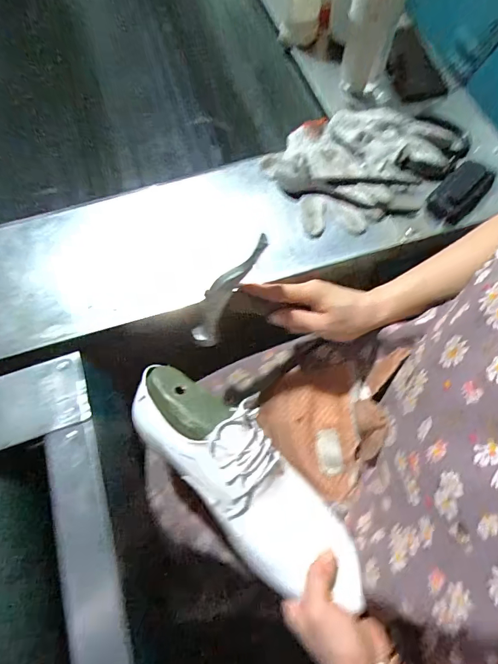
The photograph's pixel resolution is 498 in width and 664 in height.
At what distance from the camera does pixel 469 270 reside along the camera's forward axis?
1.350 ft

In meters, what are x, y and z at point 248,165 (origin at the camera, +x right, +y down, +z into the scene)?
(-0.001, -0.246, 0.584)

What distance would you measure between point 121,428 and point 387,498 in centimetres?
35.6

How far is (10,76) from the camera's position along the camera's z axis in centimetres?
51.8

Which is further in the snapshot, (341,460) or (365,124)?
(365,124)

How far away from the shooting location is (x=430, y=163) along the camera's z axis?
564 mm

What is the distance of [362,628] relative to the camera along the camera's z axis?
35.4 centimetres

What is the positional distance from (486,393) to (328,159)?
1.426 feet

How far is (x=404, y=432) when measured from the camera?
319 mm

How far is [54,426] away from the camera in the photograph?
1.395 feet

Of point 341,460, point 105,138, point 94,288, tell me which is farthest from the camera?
point 105,138

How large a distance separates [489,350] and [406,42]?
564mm

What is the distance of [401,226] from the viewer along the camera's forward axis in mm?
530

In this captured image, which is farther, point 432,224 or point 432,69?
point 432,69

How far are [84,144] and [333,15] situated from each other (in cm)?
46.1

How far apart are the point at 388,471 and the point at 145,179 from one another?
57.6 cm

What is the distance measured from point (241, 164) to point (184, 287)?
0.687ft

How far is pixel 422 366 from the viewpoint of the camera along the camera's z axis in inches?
12.20

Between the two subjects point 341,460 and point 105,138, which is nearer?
point 341,460

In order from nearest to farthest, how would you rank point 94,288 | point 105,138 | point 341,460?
point 341,460
point 94,288
point 105,138

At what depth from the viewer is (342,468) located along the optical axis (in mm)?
476

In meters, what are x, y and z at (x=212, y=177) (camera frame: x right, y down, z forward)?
(-0.054, -0.227, 0.583)

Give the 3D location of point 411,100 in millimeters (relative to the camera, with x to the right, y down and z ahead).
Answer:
(264, -376, 643)
